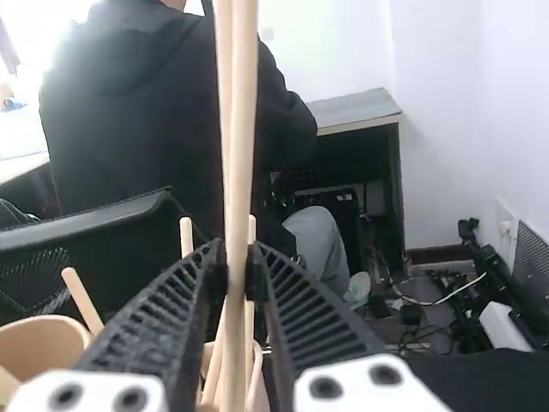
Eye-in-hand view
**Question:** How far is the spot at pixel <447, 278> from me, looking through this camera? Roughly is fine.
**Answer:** Its depth is about 45 inches.

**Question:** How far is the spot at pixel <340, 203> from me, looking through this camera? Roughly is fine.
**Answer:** Its depth is about 50 inches.

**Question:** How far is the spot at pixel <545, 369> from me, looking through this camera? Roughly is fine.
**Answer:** Its depth is about 12 inches.

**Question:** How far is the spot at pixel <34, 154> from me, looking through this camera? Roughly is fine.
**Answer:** Its depth is about 71 inches.

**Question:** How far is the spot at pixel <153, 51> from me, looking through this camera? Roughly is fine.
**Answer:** Its depth is about 24 inches.

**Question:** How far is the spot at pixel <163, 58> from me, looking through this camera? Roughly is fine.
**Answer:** Its depth is about 25 inches.

